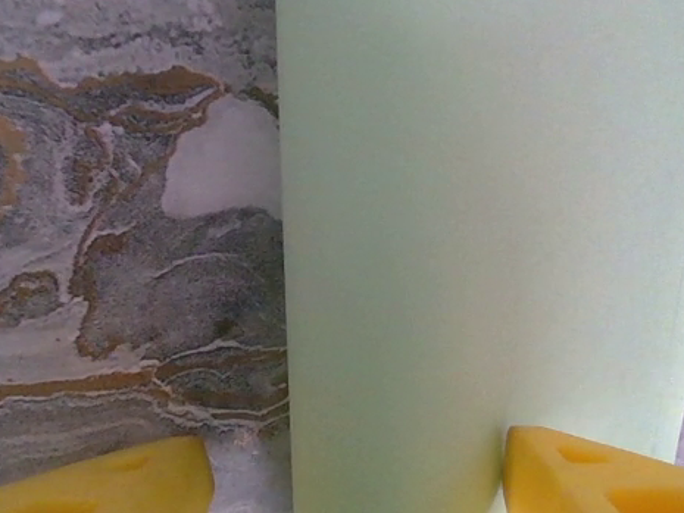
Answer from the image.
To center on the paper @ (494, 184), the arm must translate right.
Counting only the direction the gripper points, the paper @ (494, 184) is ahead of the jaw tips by 0.022 meters.
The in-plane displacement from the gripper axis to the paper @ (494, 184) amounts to 0.024 meters to the right and 0.039 meters up.
